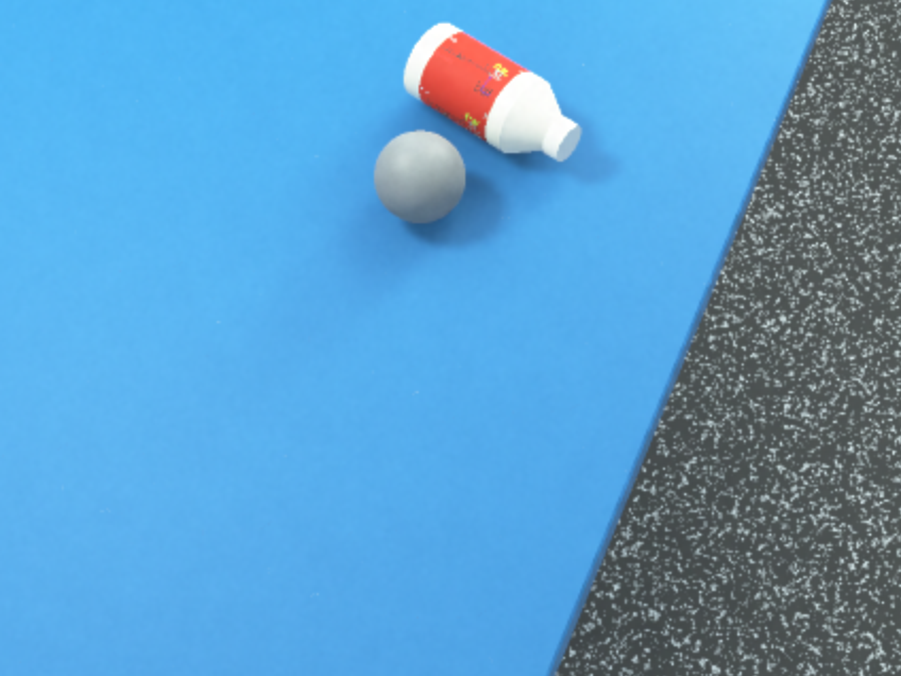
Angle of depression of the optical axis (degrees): 60
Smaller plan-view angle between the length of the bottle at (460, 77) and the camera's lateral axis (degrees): 40
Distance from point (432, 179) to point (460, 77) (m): 0.094
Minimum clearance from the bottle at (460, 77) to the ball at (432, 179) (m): 0.027
